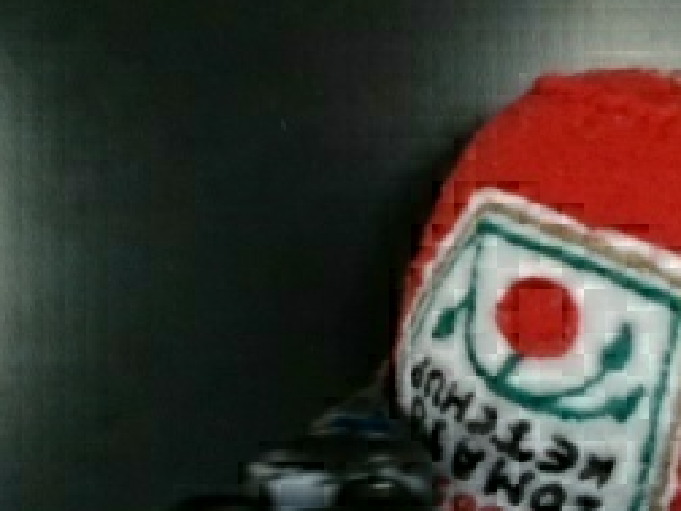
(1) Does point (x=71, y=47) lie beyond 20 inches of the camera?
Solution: nope
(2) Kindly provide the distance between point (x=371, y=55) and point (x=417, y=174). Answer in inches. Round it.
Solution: 1
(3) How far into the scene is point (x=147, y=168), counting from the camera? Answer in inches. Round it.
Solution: 7
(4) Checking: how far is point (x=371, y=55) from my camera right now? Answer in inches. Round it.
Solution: 7
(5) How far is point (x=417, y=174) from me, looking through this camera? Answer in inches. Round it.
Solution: 7
